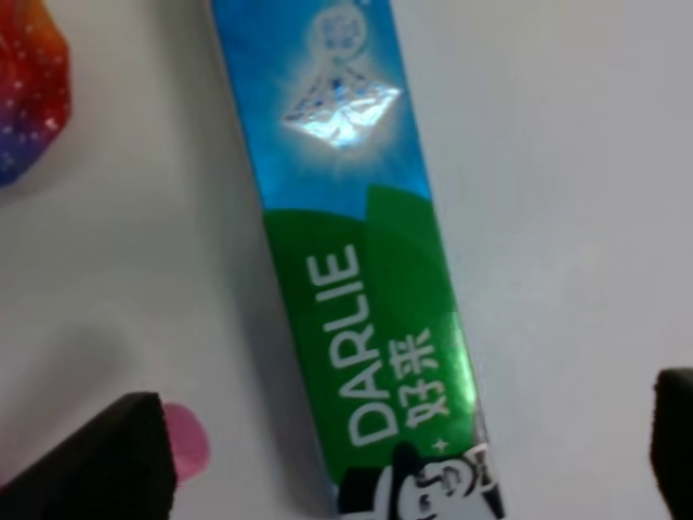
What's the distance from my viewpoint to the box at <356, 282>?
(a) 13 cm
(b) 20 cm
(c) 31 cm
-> b
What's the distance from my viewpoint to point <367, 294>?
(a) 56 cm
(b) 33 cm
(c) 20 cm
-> c
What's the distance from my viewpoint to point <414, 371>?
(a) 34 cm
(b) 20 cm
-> b
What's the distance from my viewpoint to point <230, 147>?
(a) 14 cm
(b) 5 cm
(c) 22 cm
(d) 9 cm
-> c
